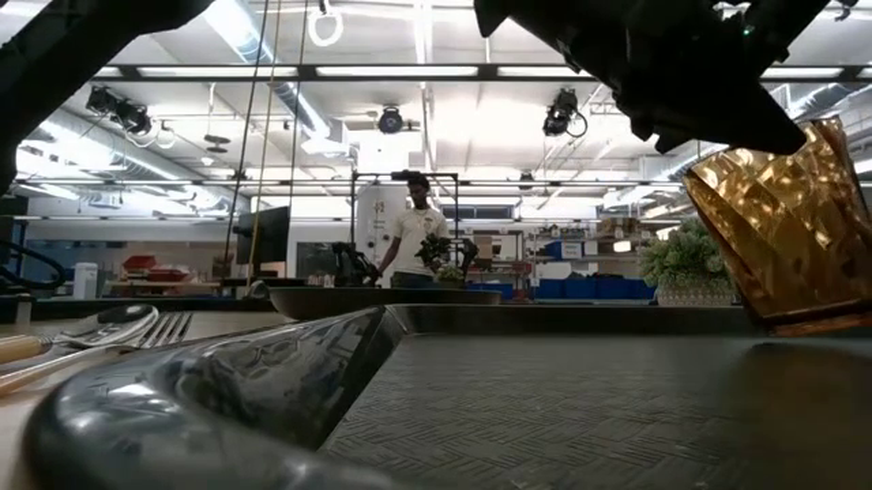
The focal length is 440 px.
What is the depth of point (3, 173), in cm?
38.0
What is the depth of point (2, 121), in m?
0.363
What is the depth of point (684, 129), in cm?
28.0
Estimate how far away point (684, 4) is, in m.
0.191
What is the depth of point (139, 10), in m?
0.358
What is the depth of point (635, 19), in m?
0.199
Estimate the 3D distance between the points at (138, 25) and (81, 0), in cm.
3.8
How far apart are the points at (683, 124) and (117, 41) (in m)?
0.442
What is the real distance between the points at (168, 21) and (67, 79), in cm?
9.5
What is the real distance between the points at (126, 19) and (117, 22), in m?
0.007
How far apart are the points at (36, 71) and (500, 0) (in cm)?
36.3
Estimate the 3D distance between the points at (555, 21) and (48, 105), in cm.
41.6
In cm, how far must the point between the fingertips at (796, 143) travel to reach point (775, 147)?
0.9
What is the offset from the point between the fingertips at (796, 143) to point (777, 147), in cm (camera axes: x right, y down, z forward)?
-1.0, 0.2, 0.1
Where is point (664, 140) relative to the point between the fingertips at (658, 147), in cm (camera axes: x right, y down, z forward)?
0.1, -0.5, -1.1
